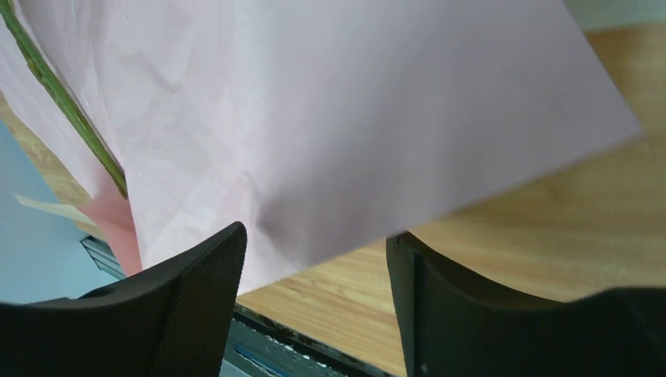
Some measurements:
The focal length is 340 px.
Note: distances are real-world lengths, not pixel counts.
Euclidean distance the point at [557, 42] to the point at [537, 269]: 9.0 centimetres
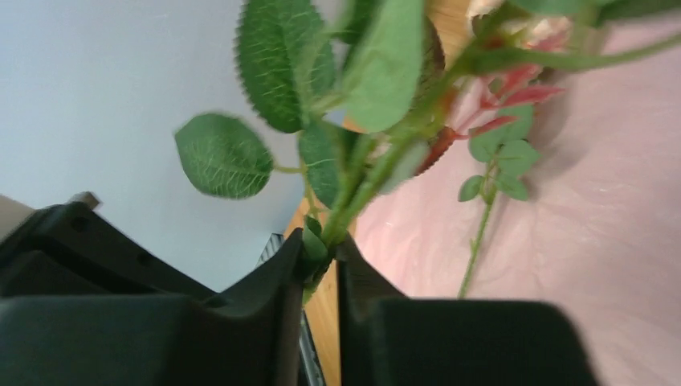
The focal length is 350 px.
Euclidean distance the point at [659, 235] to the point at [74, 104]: 70.7 centimetres
